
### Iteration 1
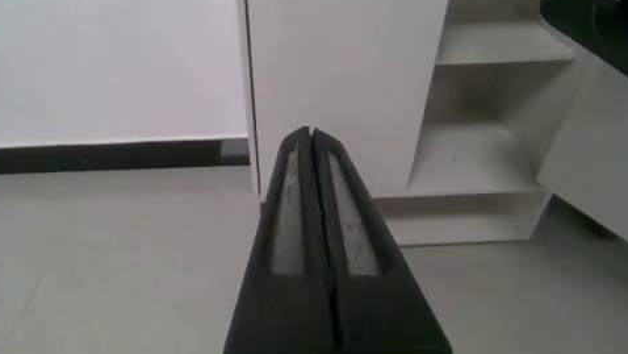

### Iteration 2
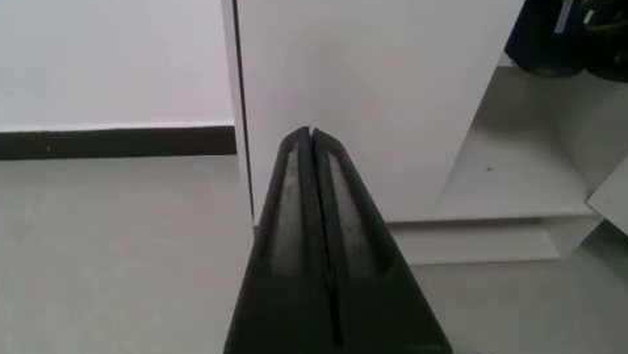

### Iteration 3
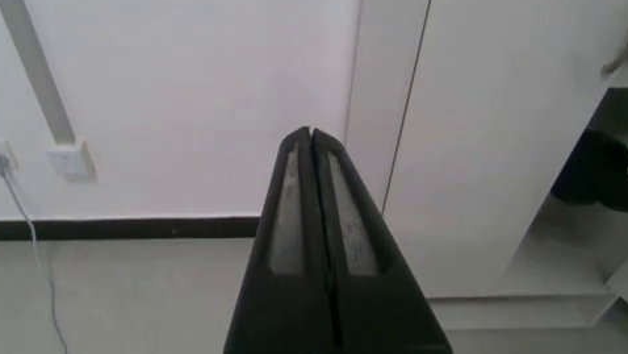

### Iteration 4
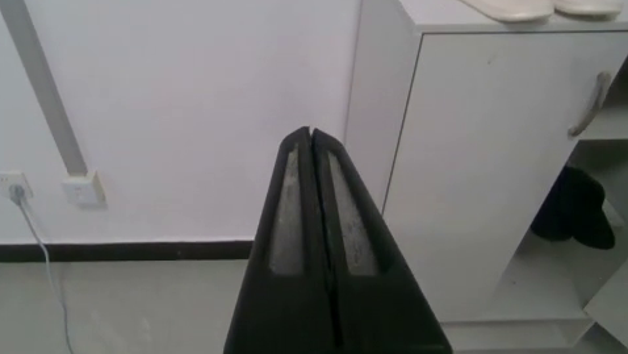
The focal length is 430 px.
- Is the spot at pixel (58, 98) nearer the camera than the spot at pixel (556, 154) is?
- No
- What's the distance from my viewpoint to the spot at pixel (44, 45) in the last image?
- Depth: 0.629 meters.
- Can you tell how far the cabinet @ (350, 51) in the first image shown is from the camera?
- Maybe 0.509 meters.
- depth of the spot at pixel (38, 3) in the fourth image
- About 0.589 meters.
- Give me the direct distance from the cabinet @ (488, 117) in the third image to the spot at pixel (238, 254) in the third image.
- The distance is about 0.610 meters.
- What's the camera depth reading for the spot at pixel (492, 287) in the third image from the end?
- Looks like 0.662 meters.
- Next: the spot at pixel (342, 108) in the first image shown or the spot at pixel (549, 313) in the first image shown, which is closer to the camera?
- The spot at pixel (342, 108) in the first image shown.
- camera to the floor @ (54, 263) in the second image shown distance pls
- About 0.613 meters from the camera.
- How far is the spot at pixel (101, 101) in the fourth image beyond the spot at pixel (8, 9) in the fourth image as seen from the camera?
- By about 0.128 meters.
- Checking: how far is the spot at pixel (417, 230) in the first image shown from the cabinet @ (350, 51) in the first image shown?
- It's about 0.402 meters.
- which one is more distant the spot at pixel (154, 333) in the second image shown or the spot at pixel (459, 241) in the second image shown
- The spot at pixel (459, 241) in the second image shown is more distant.
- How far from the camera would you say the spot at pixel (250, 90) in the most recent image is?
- About 0.732 meters.
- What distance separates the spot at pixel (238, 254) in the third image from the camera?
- 0.931 meters.
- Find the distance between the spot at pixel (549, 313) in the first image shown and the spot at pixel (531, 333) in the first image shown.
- I'd say 0.056 meters.
